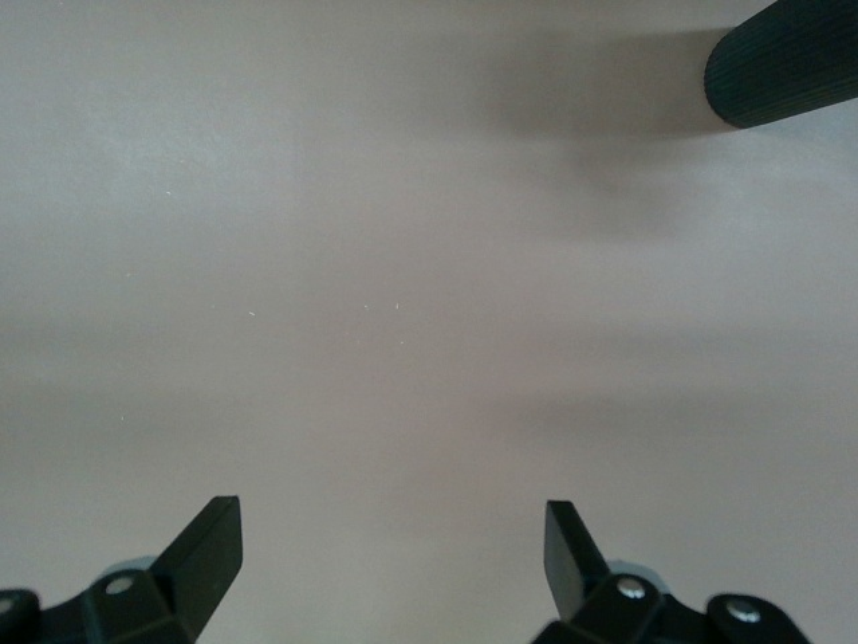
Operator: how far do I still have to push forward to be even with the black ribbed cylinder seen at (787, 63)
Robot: roughly 242 mm
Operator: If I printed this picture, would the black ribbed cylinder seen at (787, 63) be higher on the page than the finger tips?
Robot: yes
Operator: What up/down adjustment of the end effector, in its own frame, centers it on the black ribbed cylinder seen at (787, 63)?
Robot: up by 226 mm
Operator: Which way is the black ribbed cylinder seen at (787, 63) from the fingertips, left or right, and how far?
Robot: right by 276 mm
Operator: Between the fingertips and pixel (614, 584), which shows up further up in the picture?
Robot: the fingertips
